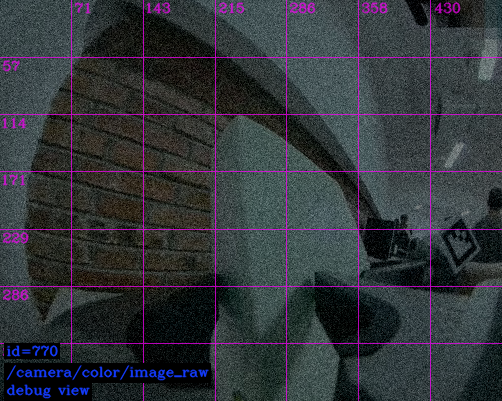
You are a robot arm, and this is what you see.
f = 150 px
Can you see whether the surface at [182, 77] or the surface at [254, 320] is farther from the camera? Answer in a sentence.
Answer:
The surface at [182, 77] lies farther out.
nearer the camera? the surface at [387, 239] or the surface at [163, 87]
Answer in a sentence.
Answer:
The surface at [163, 87] is in front.
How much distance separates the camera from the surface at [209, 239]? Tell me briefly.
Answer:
Roughly 43.1cm from the viewpoint.
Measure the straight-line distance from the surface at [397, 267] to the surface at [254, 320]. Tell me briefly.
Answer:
About 19.0cm, straight-line.
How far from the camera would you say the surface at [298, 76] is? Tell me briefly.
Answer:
37.8cm from the camera.
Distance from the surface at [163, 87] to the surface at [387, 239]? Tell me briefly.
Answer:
Around 212.5cm.
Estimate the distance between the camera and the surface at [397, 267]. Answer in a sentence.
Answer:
The camera is 13.1cm from the surface at [397, 267].
